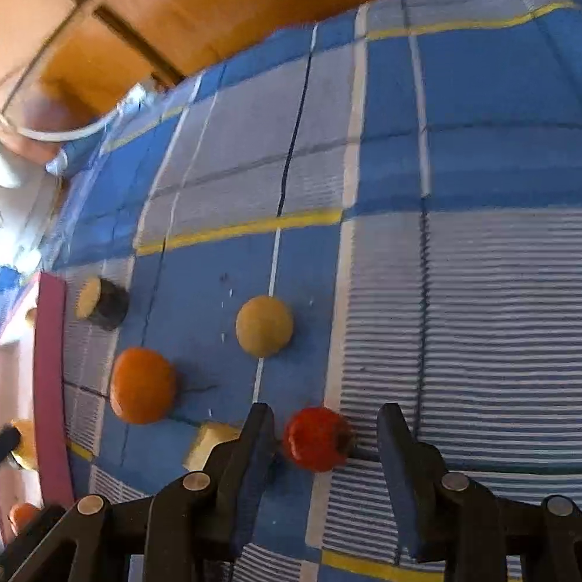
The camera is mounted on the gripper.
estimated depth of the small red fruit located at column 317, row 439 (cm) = 12.2
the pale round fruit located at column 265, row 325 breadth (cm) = 2.6
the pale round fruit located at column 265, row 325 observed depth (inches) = 5.9
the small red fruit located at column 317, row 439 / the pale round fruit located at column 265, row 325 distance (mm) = 53
